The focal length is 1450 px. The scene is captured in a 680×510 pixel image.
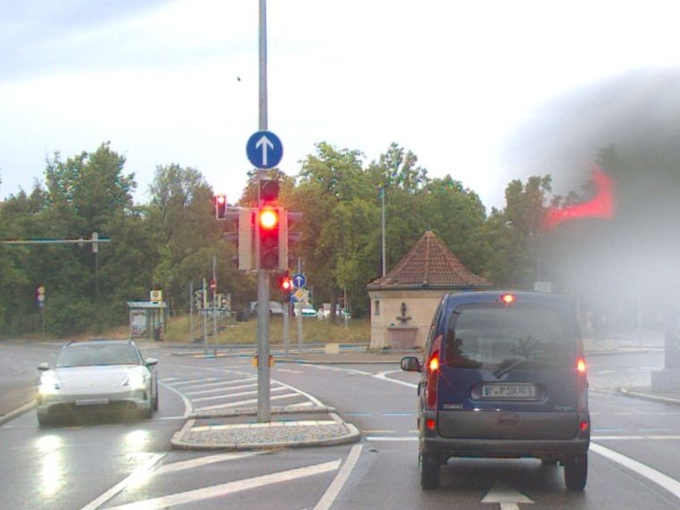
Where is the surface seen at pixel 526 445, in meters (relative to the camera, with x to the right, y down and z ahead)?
(1.70, 1.66, 13.11)

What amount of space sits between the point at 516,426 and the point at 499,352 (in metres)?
0.67

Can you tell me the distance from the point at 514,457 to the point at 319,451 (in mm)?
4833

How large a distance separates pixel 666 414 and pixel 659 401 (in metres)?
4.61

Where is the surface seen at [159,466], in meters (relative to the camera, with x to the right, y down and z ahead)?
(-2.04, 2.30, 16.83)

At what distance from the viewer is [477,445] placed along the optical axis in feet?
43.0

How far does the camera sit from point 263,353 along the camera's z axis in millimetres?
74279

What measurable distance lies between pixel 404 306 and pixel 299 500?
47919 mm

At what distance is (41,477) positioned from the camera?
648 inches

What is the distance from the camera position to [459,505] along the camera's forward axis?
12748mm

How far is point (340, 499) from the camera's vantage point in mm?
13021

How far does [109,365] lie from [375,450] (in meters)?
10.3

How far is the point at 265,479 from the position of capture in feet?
49.1

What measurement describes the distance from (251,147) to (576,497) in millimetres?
11208

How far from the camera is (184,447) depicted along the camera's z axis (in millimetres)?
19036

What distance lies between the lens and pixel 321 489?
13921mm

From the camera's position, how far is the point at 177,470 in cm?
1650

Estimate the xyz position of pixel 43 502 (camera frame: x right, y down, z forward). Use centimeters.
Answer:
(-272, 219, 1381)
